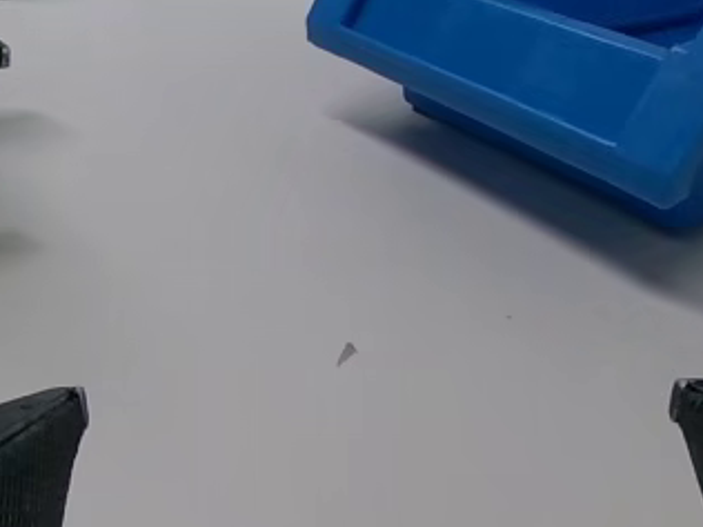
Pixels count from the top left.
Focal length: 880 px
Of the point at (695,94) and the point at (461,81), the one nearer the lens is the point at (695,94).
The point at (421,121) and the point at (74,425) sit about 6.9 inches from each other.
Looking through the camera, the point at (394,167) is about 9.3 inches away.
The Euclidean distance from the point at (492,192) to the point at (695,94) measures 2.6 inches.
